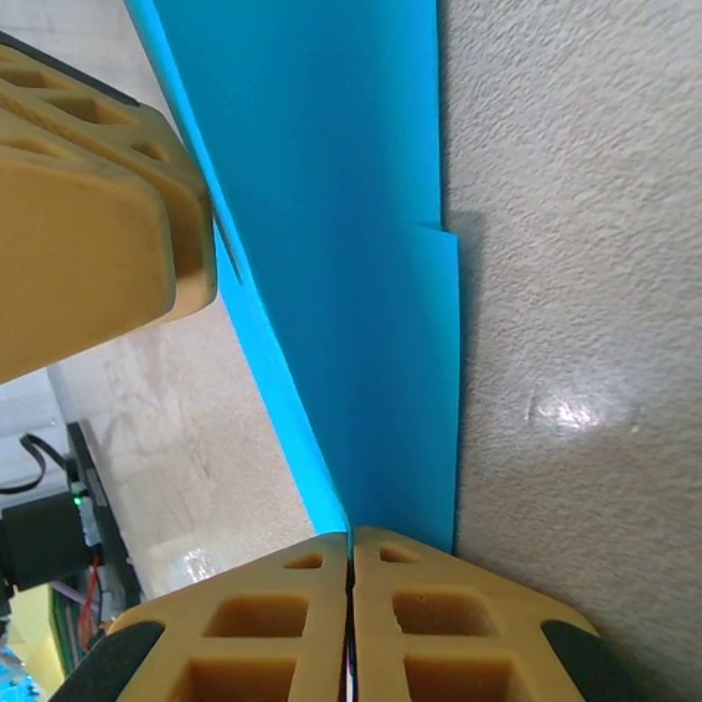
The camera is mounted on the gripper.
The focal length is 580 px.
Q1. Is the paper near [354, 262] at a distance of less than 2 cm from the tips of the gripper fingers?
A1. No.

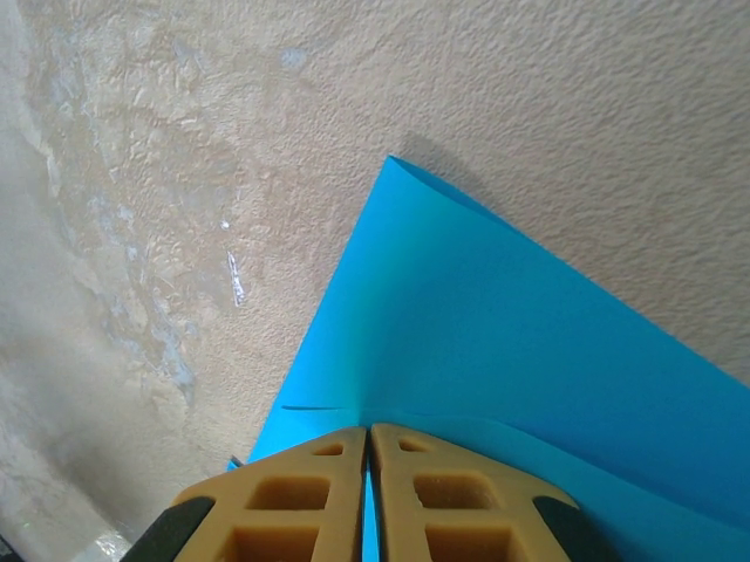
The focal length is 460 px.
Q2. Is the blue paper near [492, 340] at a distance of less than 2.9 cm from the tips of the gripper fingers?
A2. No.

